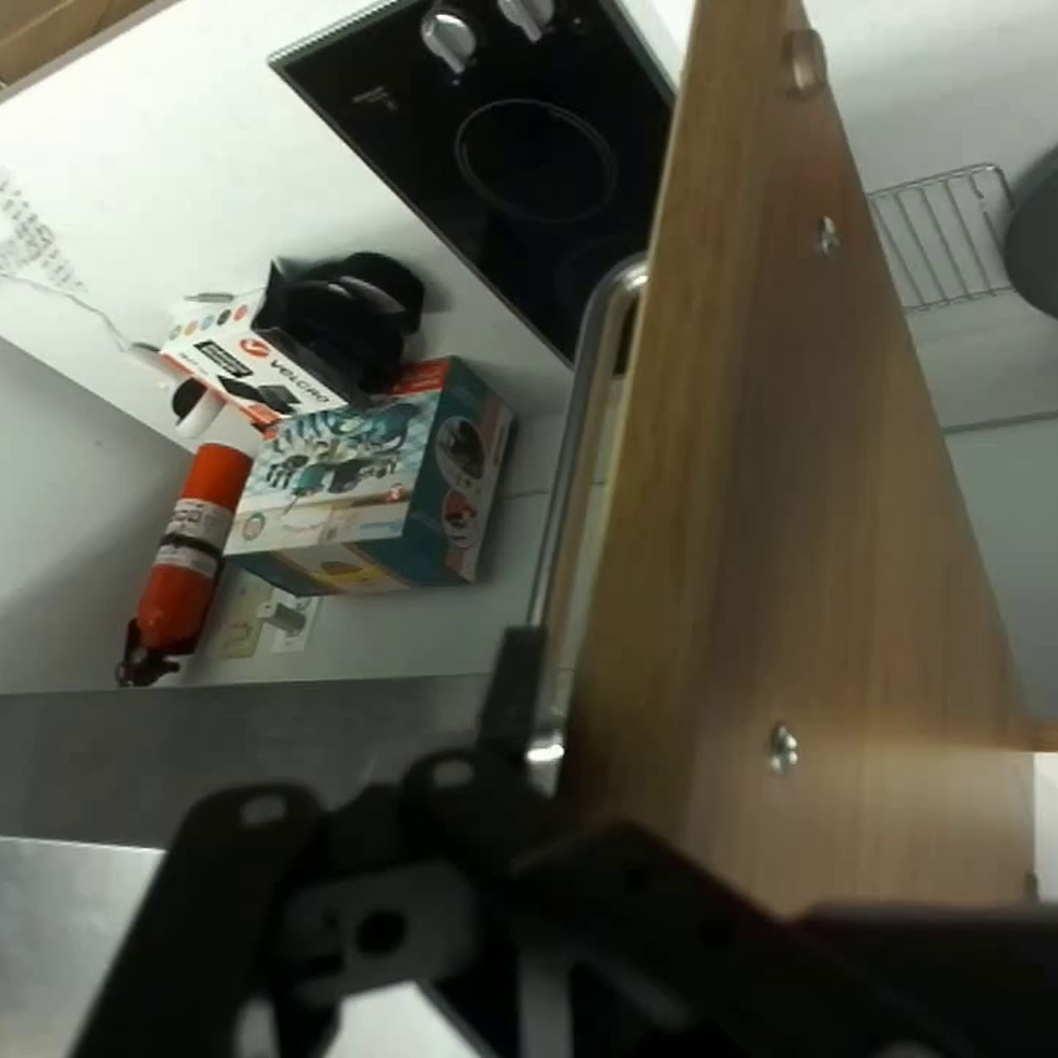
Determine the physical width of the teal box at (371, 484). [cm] About 22.8 centimeters.
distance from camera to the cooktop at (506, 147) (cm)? About 94.3 centimeters.
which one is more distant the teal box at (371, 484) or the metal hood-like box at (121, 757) The teal box.
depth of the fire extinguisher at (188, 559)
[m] About 1.455 meters.
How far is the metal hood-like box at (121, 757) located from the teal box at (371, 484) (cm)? About 72.3 centimeters.
